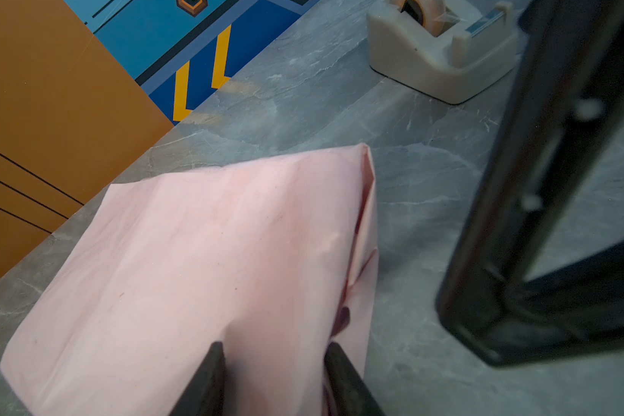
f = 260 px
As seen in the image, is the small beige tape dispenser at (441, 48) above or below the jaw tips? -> Above.
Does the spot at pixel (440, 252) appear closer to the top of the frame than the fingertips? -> Yes.
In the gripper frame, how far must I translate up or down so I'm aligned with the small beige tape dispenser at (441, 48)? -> 10.5 cm up.
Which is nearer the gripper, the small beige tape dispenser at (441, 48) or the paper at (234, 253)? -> The paper.
